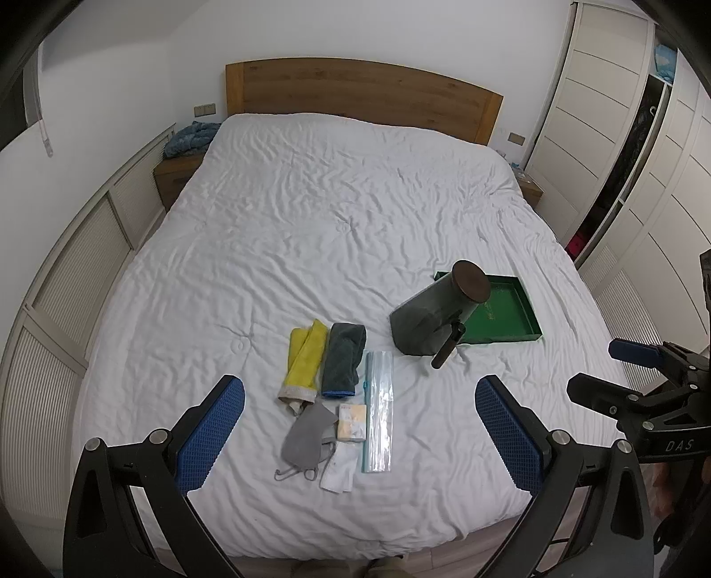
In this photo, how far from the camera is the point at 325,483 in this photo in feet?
1.338

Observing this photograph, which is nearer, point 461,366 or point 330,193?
point 461,366

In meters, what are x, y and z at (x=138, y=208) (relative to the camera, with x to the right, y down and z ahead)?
(-1.290, -0.535, 1.166)

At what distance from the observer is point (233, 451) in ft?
1.360

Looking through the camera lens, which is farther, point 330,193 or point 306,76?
point 306,76

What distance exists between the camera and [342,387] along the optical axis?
489 millimetres

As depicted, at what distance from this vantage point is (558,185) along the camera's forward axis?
143.8 cm

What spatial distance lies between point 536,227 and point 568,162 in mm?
963

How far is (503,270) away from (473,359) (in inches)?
15.01

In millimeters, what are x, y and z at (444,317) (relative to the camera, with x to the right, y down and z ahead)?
(169, 36, 504)

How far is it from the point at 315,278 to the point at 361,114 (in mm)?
1344

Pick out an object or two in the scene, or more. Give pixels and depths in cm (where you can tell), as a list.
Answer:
- yellow cloth [303,363]: 51.8 cm
- small tissue pack [352,423]: 48.8 cm
- clear plastic bag [379,411]
- green tray [511,311]: 71.5 cm
- grey face mask [307,438]: 45.5 cm
- white bed [311,231]: 80.0 cm

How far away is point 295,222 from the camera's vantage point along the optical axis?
2.689 ft

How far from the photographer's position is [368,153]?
116.8 cm

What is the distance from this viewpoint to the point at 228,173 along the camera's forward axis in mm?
977

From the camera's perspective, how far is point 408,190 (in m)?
1.030

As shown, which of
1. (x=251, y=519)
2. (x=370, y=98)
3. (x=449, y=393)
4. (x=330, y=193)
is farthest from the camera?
(x=370, y=98)

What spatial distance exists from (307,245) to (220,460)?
597 millimetres
